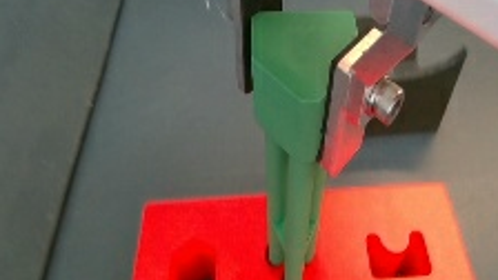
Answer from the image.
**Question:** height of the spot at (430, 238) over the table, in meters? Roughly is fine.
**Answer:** 0.05 m

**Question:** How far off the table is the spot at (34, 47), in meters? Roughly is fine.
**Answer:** 0.06 m

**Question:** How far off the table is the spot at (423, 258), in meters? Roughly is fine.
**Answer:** 0.04 m

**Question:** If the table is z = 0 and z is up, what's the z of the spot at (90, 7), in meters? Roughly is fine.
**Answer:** 0.03 m

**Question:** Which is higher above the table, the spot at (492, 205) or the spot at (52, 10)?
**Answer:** the spot at (52, 10)

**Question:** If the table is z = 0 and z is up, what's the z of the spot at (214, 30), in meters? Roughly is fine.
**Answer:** 0.00 m

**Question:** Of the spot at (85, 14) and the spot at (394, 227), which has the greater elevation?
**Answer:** the spot at (394, 227)

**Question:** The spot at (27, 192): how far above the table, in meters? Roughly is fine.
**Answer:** 0.03 m

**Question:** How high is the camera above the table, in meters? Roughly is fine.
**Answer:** 0.27 m

